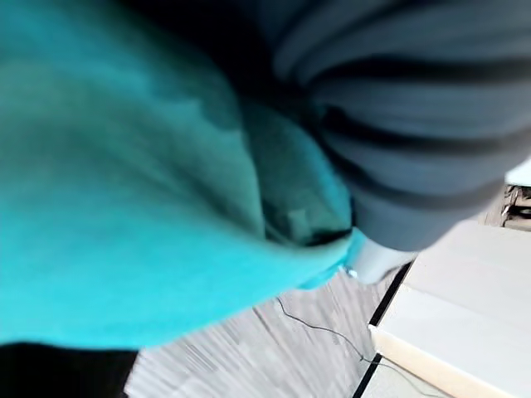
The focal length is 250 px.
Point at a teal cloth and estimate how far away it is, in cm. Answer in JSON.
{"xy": [167, 203], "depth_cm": 5.6}
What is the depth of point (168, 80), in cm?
6.0
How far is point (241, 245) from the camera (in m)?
0.066
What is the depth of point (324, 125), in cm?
8.0
